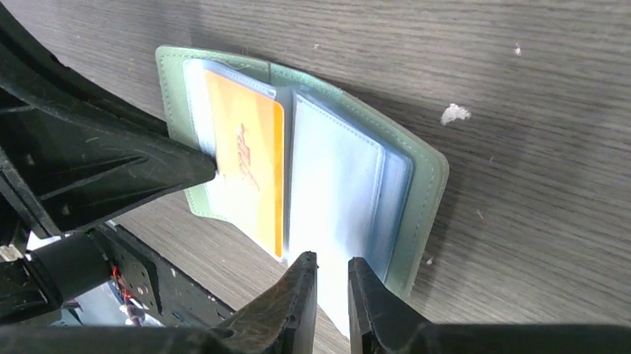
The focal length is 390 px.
Q: Tell me whether the card at pixel (248, 115) is left or right of the end effector.
A: left
Q: Depth of the card at pixel (248, 115) from the viewer? A rough figure will do.
A: approximately 173 mm
